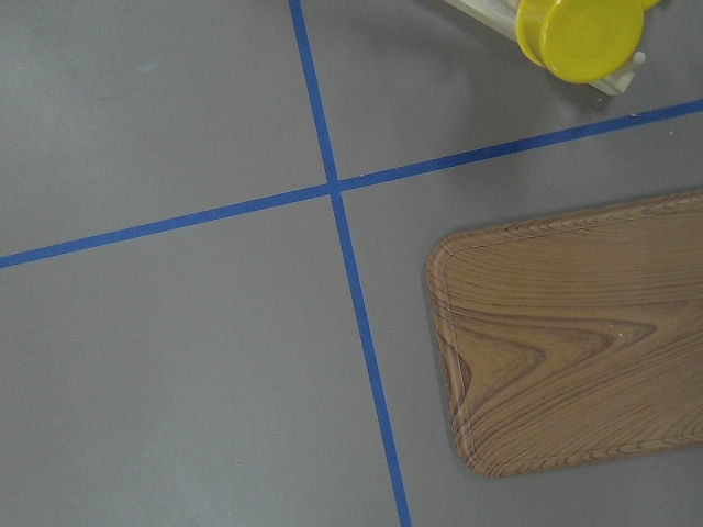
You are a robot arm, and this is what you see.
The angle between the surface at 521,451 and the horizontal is 1°.
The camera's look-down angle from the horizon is 85°.
